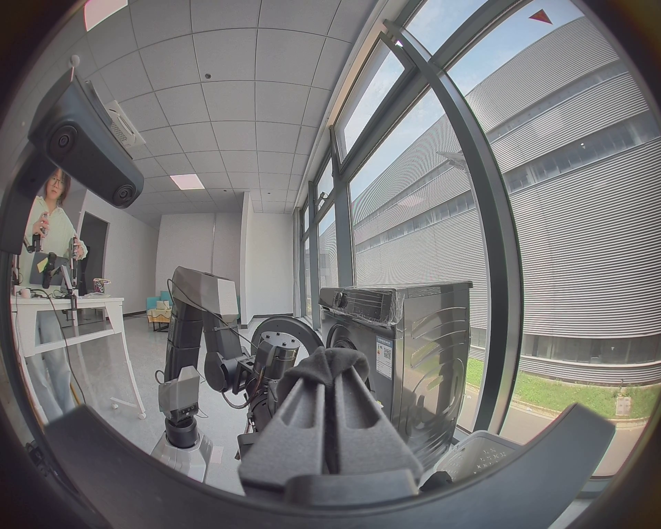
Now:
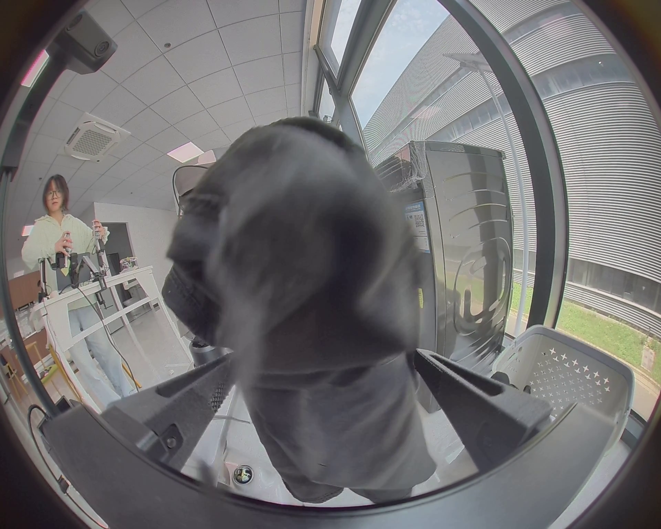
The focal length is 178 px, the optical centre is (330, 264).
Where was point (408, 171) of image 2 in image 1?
[385, 315]
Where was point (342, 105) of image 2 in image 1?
[339, 189]
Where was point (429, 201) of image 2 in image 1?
[398, 341]
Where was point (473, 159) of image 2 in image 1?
[445, 298]
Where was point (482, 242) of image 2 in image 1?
[440, 364]
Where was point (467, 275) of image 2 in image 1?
[423, 390]
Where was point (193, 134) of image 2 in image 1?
[200, 168]
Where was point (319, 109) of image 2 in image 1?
[318, 182]
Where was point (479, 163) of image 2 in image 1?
[449, 299]
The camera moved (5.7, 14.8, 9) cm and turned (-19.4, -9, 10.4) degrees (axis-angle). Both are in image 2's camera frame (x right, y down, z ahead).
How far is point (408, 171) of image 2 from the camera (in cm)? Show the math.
Same point in image 1: (385, 315)
Lens distortion: too large to triangulate
Depth by eye ≈ 34.5 cm
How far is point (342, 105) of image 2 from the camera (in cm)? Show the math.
Same point in image 1: (339, 189)
Lens distortion: too large to triangulate
Depth by eye ≈ 159.9 cm
